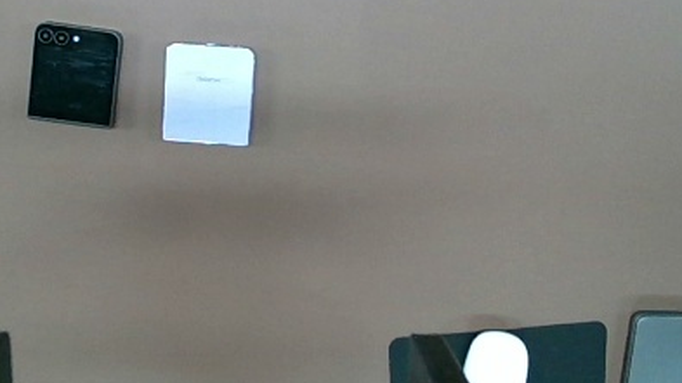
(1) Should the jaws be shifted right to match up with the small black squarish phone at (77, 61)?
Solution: No
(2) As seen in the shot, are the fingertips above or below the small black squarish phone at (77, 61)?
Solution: Below
